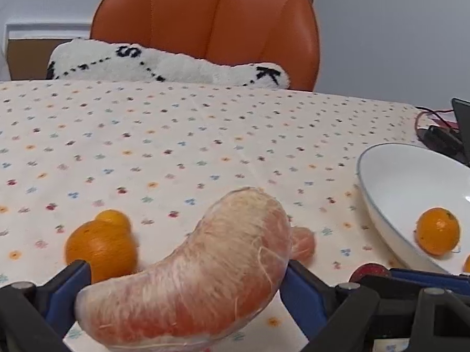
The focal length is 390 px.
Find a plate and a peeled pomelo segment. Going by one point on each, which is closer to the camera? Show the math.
Plate: at (403, 179), depth ≈ 34.2 cm
Peeled pomelo segment: at (193, 298), depth ≈ 12.1 cm
Depths: 12.1 < 34.2
Answer: peeled pomelo segment
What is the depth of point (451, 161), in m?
0.347
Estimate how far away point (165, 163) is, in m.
0.338
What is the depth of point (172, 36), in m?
0.808
